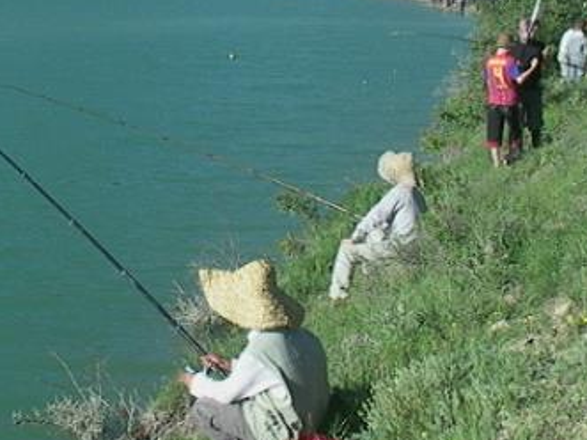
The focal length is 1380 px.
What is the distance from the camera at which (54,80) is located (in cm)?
3135

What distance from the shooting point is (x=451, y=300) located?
7695 millimetres

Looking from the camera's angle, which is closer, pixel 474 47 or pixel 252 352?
pixel 252 352

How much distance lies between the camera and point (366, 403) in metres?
6.57

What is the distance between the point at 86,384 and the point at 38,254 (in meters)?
4.31

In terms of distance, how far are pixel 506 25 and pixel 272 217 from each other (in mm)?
5758

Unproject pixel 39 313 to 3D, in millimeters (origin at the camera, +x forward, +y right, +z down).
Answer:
(12426, -2276, 835)

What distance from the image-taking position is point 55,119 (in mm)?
23952

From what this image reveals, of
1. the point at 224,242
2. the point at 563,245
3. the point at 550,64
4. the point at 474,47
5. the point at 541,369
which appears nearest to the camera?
the point at 541,369

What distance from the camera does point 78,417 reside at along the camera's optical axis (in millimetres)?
9158

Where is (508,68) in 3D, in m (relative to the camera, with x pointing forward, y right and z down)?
(12.34, 1.91, -1.35)

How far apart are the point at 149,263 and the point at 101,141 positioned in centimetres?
787

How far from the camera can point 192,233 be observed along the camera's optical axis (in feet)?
51.3

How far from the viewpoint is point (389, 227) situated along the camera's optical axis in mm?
9710

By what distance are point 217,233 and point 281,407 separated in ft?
30.9

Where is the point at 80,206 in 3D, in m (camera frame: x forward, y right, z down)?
(17.05, -2.63, -0.16)

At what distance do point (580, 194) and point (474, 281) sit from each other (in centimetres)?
133

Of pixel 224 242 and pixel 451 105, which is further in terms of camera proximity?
pixel 451 105

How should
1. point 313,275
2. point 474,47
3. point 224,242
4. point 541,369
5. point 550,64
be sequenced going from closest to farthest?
point 541,369, point 313,275, point 224,242, point 550,64, point 474,47

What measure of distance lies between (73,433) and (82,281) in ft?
14.4

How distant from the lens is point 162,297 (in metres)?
12.9

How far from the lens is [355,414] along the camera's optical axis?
266 inches
